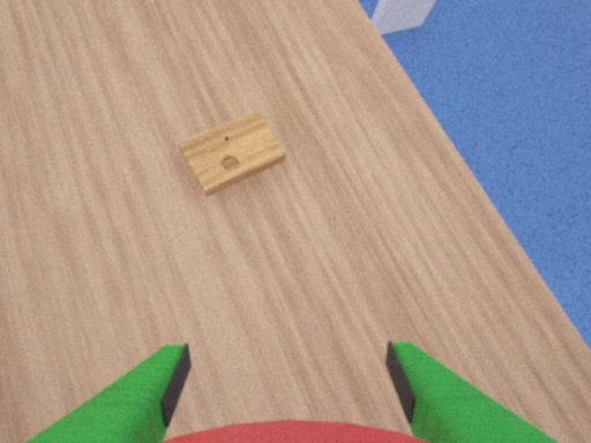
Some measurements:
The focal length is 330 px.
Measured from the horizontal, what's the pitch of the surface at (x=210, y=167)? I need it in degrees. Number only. 0
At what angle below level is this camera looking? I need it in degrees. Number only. 68
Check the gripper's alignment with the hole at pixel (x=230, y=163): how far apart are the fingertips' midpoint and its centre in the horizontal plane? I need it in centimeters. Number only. 16
